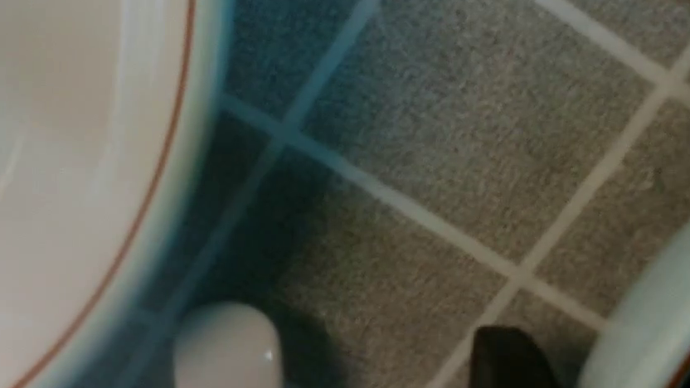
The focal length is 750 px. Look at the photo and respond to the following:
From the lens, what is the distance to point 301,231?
0.121 m

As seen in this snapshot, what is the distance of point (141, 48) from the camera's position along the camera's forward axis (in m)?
0.094

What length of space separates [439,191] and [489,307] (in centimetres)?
2.3

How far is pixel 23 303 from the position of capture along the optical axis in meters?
0.104

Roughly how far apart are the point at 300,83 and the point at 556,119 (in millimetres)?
41

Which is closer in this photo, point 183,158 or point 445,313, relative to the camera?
point 183,158

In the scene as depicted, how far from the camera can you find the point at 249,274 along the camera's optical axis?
0.123 meters

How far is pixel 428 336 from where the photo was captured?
129 millimetres

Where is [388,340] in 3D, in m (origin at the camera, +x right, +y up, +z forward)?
(0.007, -0.025, 0.129)

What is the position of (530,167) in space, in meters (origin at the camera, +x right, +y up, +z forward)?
(0.030, 0.004, 0.122)

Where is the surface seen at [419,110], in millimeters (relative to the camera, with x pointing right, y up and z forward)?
(12, 13, 118)

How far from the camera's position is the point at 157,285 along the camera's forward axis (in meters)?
0.122

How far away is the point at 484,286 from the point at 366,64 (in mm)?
43

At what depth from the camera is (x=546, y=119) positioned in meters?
0.120

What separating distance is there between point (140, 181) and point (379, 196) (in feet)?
0.131

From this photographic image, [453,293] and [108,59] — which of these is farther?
[453,293]

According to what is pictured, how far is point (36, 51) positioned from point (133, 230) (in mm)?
27

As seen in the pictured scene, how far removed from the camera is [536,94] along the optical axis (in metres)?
0.118

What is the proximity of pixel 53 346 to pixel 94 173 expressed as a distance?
0.025 metres

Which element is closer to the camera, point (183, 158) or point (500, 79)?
point (183, 158)

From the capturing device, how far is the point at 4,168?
103 millimetres
